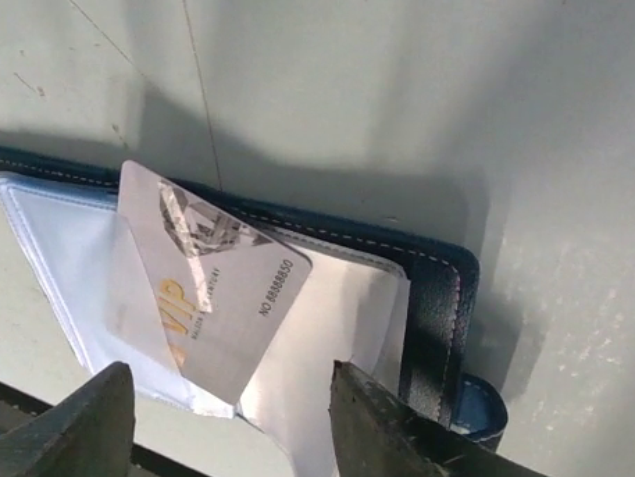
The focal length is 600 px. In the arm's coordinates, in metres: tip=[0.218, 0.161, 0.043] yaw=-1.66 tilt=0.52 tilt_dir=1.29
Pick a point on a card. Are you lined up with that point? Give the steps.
Card: pixel (227, 276)
Where the gripper would land: (274, 312)
Offset right in the picture ≈ -0.015 m
Offset up in the picture ≈ 0.008 m
Picture right, in the arm's axes = (cos(yaw), sin(yaw)) = (cos(-1.66), sin(-1.66)) = (-0.089, -0.996)
Picture up, in the arm's axes = (-sin(yaw), cos(yaw)) = (0.996, -0.089)
Move = offset right · picture right + offset up · picture up = -0.015 · (-0.089, -0.996) + 0.008 · (0.996, -0.089) = (0.009, 0.014) m
Goal = tip + move = (0.218, 0.161) + (0.009, 0.014) = (0.227, 0.175) m
Length of the move = √(0.009² + 0.014²) = 0.017 m
Lined up (within 0.02 m)? 0.017 < 0.02, so yes
